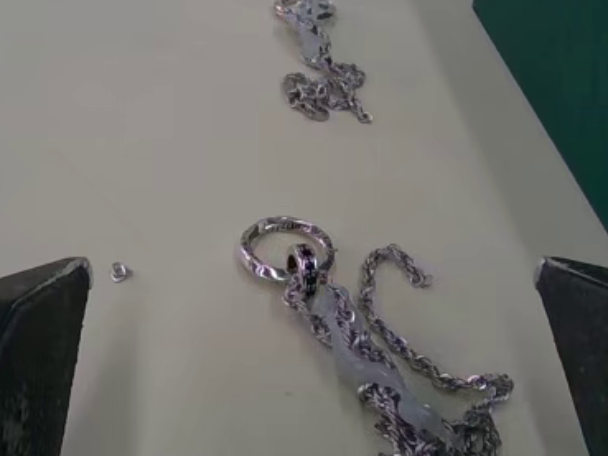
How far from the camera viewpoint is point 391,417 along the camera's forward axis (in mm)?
116

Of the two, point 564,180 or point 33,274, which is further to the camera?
point 564,180

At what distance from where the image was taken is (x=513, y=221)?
0.158 meters

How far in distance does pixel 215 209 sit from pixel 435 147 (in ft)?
0.210

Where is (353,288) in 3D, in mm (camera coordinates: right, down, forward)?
(10, 13, 137)

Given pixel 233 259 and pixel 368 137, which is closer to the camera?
pixel 233 259

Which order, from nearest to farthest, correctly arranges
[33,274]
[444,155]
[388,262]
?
[33,274] → [388,262] → [444,155]

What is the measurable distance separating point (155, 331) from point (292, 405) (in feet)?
0.097

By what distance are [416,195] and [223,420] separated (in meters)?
0.076

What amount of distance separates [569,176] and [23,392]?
0.478ft

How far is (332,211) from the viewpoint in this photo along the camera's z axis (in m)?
0.152

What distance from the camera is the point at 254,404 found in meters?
0.115

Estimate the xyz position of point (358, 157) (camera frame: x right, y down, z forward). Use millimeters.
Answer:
(13, -18, 168)

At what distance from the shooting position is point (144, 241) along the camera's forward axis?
139 mm

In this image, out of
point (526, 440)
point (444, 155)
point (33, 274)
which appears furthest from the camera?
point (444, 155)

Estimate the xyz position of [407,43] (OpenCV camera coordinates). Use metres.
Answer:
(0.033, -0.060, 0.213)

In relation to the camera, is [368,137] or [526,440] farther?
[368,137]

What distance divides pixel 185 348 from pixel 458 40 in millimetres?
147

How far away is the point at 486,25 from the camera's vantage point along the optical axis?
223 millimetres

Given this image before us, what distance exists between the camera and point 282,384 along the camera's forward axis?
119mm

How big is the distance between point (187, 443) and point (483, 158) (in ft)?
0.356

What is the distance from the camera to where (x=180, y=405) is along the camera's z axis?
113 millimetres

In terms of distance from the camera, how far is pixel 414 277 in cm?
14.0
